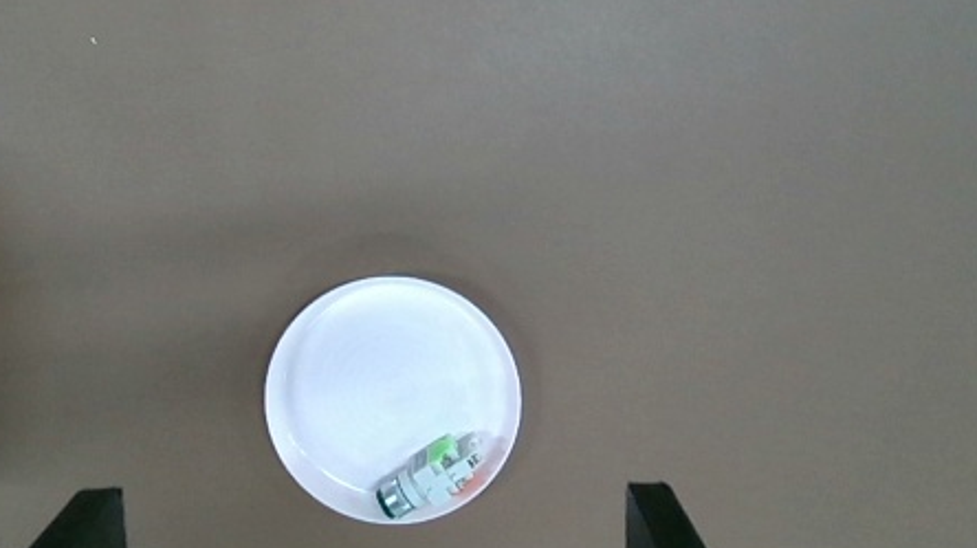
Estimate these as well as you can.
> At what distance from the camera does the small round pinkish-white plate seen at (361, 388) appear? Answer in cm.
62.7 centimetres
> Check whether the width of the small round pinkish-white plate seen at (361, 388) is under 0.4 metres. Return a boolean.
true
